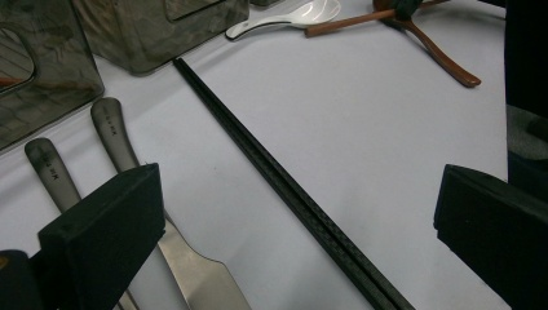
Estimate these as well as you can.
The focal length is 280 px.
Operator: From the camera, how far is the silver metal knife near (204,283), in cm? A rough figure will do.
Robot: 12 cm
